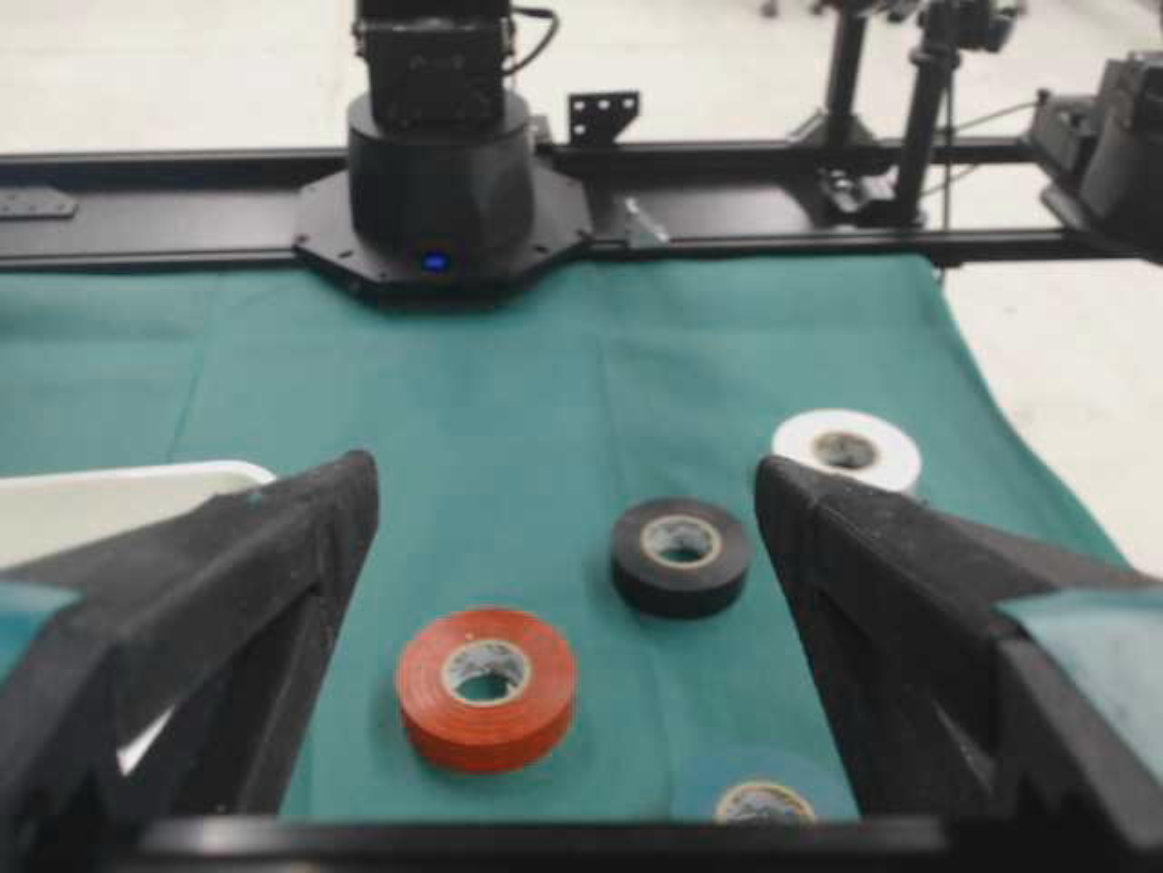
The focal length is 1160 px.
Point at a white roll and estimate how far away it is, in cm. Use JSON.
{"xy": [862, 446], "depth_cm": 62.2}
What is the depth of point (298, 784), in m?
0.456
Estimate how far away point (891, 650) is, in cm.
12.4
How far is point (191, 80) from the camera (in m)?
3.366
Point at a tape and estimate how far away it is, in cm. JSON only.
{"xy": [486, 681], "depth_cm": 50.2}
